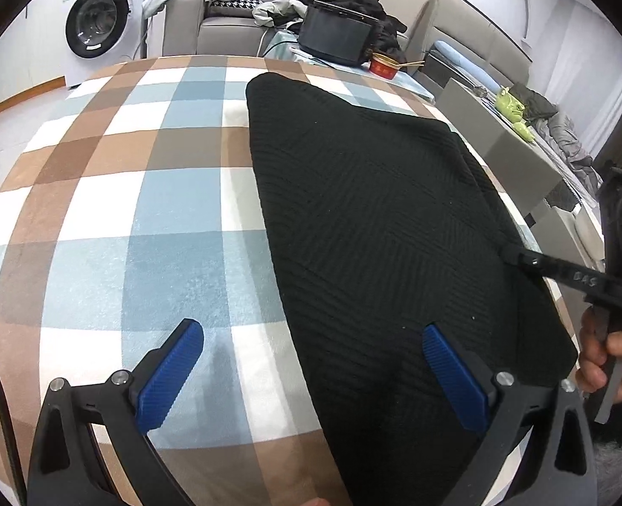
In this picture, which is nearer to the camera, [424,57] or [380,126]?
[380,126]

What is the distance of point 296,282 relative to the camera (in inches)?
5.62

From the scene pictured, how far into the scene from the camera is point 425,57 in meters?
1.808

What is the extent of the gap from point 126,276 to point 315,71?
1.473ft

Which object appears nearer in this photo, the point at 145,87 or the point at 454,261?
the point at 454,261

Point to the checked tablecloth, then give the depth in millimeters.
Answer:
[148, 191], 168 millimeters

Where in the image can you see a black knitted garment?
(383, 234)

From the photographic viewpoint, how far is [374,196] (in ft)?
0.657

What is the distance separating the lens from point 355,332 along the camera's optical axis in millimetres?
135

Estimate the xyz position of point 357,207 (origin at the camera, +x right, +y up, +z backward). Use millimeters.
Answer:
(33, 33, -186)

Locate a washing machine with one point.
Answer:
(101, 21)

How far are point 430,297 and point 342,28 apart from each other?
0.911m

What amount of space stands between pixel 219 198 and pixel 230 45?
1.362 metres

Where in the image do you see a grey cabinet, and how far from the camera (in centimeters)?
(502, 149), 54.8 centimeters

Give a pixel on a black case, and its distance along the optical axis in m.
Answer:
(336,36), 0.666 m

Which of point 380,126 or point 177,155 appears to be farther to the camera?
point 380,126

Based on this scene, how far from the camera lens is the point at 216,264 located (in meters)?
0.151

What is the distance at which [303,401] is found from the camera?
0.121m

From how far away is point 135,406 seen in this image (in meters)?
0.055

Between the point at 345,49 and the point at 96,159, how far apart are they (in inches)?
34.48

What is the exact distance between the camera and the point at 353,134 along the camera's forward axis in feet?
0.801

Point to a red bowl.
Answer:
(383, 66)

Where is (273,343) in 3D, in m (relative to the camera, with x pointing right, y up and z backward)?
(-0.020, -0.048, -0.134)
